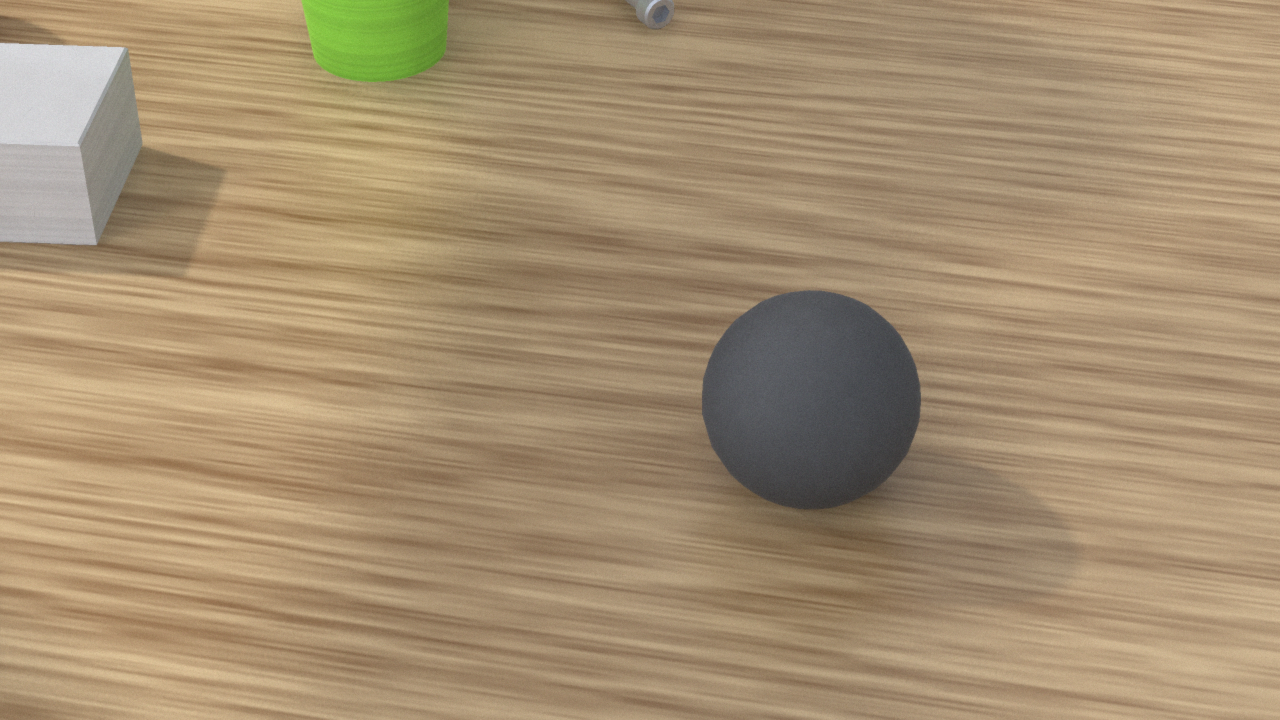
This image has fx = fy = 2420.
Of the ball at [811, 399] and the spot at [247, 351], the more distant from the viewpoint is the spot at [247, 351].
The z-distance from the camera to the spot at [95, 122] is 72.8cm.
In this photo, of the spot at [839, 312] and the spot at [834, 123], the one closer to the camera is the spot at [839, 312].
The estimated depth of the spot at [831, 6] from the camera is 85.2cm.
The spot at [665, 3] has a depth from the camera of 83.4cm.
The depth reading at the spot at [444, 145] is 78.1cm.
